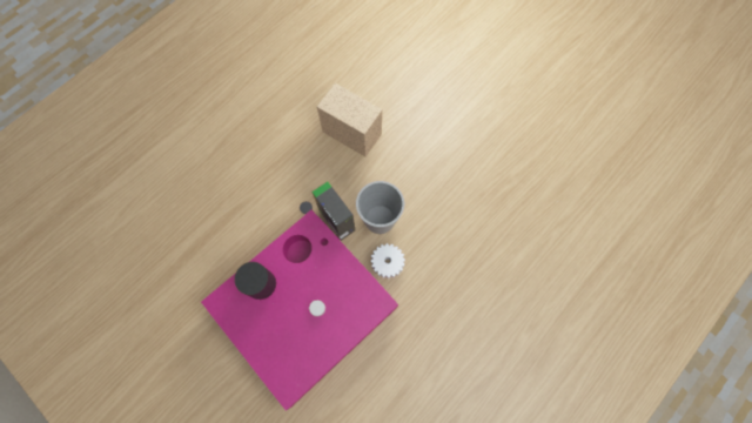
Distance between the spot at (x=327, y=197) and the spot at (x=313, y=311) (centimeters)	15.7
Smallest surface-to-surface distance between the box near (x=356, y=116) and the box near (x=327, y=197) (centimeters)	9.1
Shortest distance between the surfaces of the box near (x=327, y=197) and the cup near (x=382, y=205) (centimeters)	0.8
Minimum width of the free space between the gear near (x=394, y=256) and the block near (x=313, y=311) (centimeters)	1.0
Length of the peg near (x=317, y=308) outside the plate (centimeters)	0.9
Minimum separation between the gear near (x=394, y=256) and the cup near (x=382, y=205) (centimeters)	1.9
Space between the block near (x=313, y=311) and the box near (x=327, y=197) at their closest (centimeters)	0.6
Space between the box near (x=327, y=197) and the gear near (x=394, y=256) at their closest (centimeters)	4.6
